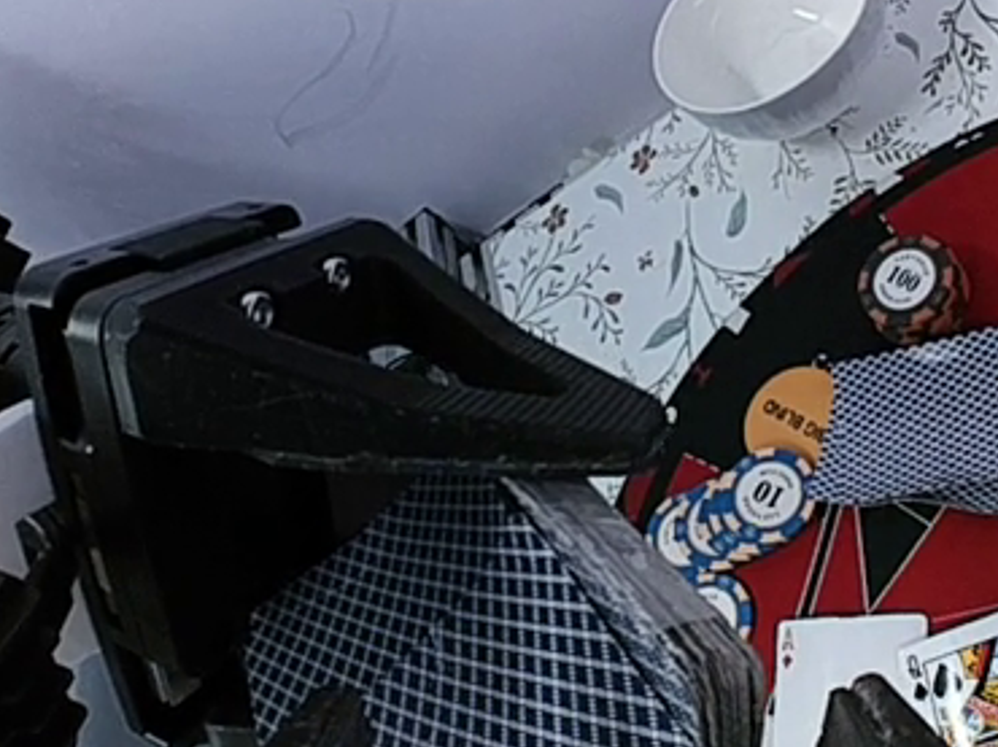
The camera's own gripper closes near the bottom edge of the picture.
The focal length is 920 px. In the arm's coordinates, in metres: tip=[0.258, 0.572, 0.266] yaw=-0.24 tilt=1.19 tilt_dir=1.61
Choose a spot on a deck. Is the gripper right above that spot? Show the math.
Deck: pixel (500, 694)
Where the gripper would land: (603, 727)
Gap right in the picture ≈ -0.017 m
Gap up in the picture ≈ 0.006 m
Picture right, in the arm's axes = (cos(yaw), sin(yaw)) = (cos(-0.24), sin(-0.24)) = (0.971, -0.238)
Picture up, in the arm's axes = (-sin(yaw), cos(yaw)) = (0.238, 0.971)
Move = gap right · picture right + gap up · picture up = -0.017 · (0.971, -0.238) + 0.006 · (0.238, 0.971) = (-0.015, 0.010) m
Goal = tip + move = (0.258, 0.572) + (-0.015, 0.010) = (0.243, 0.582) m
Length of the move = √((-0.015)² + 0.010²) = 0.018 m
Lined up (within 0.02 m)? 0.018 < 0.02, so yes
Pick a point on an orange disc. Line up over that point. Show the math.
Orange disc: pixel (794, 416)
Where the gripper would land: (603, 727)
Gap right in the picture ≈ -0.063 m (measured in the arm's xy plane; from this camera angle, the point appears right of the landing spot)
Gap up in the picture ≈ 0.159 m
Picture right, in the arm's axes = (cos(yaw), sin(yaw)) = (cos(-0.24), sin(-0.24)) = (0.971, -0.238)
Picture up, in the arm's axes = (-sin(yaw), cos(yaw)) = (0.238, 0.971)
Move = gap right · picture right + gap up · picture up = -0.063 · (0.971, -0.238) + 0.159 · (0.238, 0.971) = (-0.023, 0.169) m
Goal = tip + move = (0.258, 0.572) + (-0.023, 0.169) = (0.235, 0.741) m
Length of the move = √((-0.023)² + 0.169²) = 0.171 m
Lined up before the move (within 0.02 m)? 0.171 ≥ 0.02, so no
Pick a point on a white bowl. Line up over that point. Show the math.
White bowl: pixel (770, 25)
Where the gripper would land: (603, 727)
Gap right in the picture ≈ -0.024 m (measured in the arm's xy plane; from this camera angle, the point appears right of the landing spot)
Gap up in the picture ≈ 0.351 m
Picture right, in the arm's axes = (cos(yaw), sin(yaw)) = (cos(-0.24), sin(-0.24)) = (0.971, -0.238)
Picture up, in the arm's axes = (-sin(yaw), cos(yaw)) = (0.238, 0.971)
Move = gap right · picture right + gap up · picture up = -0.024 · (0.971, -0.238) + 0.351 · (0.238, 0.971) = (0.060, 0.347) m
Goal = tip + move = (0.258, 0.572) + (0.060, 0.347) = (0.318, 0.919) m
Length of the move = √(0.060² + 0.347²) = 0.352 m
Lined up before the move (within 0.02 m)? 0.352 ≥ 0.02, so no
